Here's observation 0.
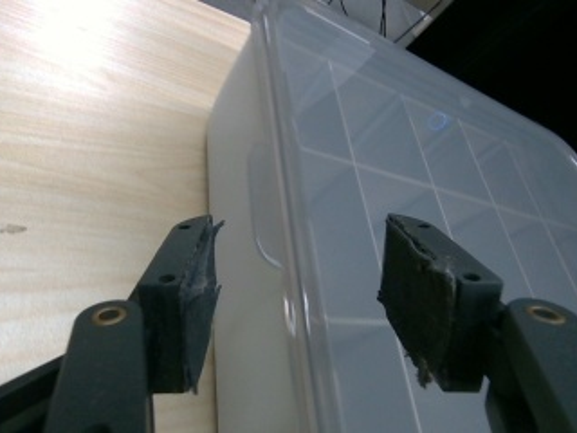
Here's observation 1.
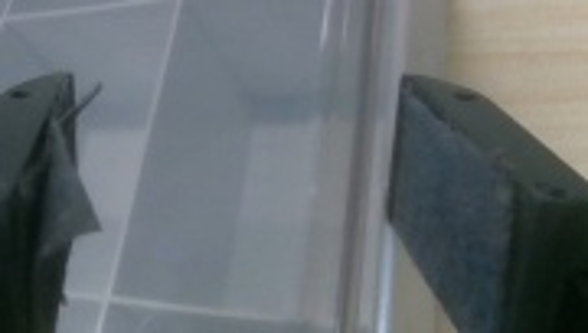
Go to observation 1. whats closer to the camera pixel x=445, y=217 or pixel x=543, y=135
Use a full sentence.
From the camera's viewpoint, the closer of pixel x=445, y=217 and pixel x=543, y=135 is pixel x=445, y=217.

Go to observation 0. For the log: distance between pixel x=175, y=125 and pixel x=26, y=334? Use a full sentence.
The real-world distance between pixel x=175, y=125 and pixel x=26, y=334 is approximately 133 millimetres.

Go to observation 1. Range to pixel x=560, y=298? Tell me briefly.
From the lens, pixel x=560, y=298 is about 82 millimetres away.

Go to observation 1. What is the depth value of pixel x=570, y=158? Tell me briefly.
The distance from the camera to pixel x=570, y=158 is 196 millimetres.

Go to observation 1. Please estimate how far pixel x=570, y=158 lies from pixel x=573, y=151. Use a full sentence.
The actual distance between pixel x=570, y=158 and pixel x=573, y=151 is close to 2 millimetres.

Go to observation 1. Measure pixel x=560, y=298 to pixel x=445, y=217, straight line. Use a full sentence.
Pixel x=445, y=217 lies at a distance from pixel x=560, y=298 of about 16 millimetres.

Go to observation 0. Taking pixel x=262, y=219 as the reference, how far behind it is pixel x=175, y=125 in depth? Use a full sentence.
The depth of pixel x=175, y=125 minus the depth of pixel x=262, y=219 comes out to 71 millimetres.

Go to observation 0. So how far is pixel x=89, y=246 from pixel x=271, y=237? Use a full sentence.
Measured in 3D, the distance from pixel x=89, y=246 to pixel x=271, y=237 is 83 millimetres.

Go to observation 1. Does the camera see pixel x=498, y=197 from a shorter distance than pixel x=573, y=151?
yes

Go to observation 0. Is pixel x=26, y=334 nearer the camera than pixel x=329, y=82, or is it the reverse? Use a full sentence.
For pixel x=26, y=334 versus pixel x=329, y=82, closer to the camera is pixel x=26, y=334.

